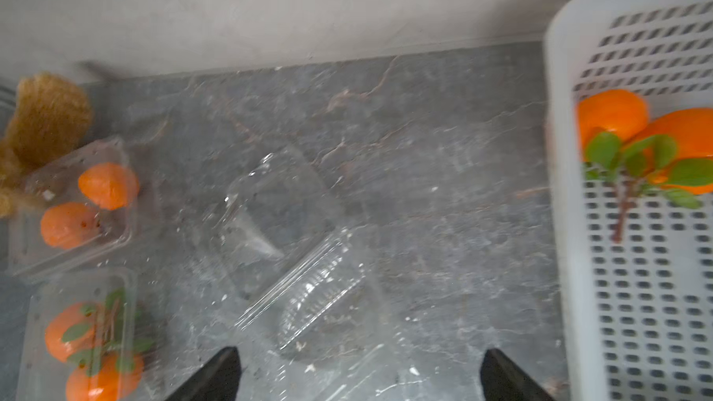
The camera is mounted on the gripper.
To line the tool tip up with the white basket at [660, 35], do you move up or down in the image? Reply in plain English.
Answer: Move the hand up.
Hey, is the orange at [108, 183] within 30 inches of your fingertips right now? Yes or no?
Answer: yes
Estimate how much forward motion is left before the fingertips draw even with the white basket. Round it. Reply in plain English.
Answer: Roughly 7 inches ahead of the tips.
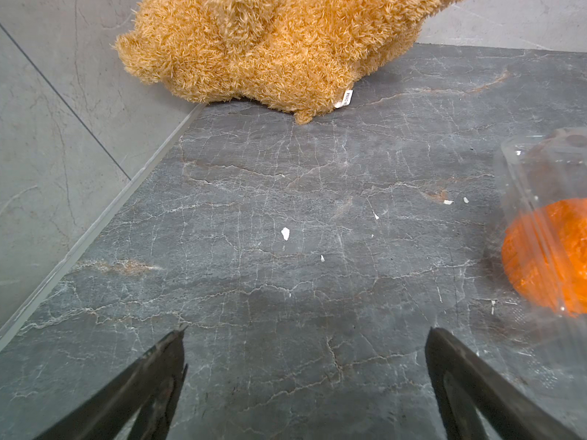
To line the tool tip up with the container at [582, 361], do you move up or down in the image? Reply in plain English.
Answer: Move the hand down.
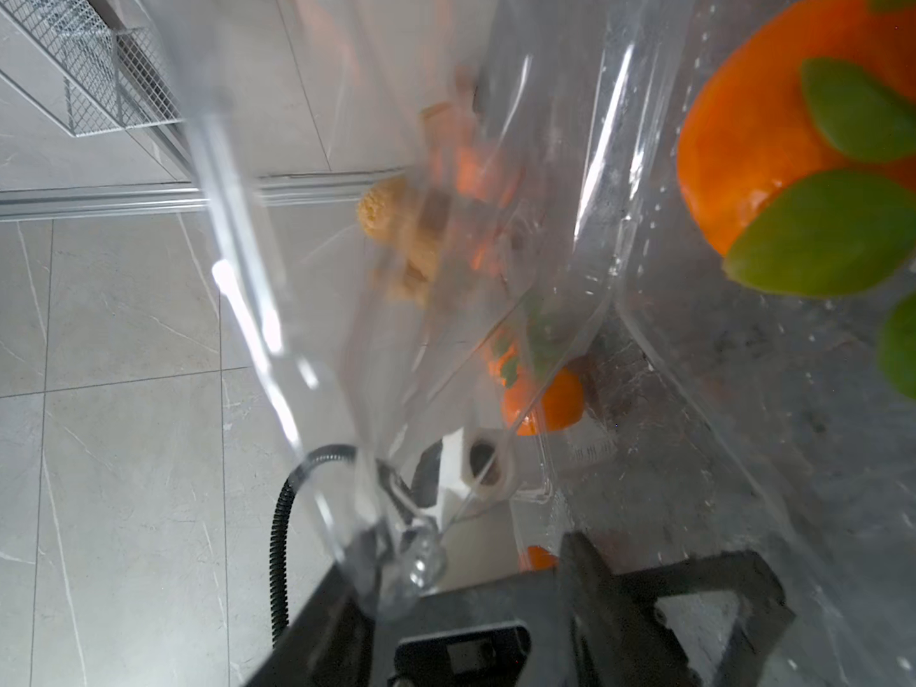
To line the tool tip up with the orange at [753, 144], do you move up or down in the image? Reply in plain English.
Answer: Move the hand up.
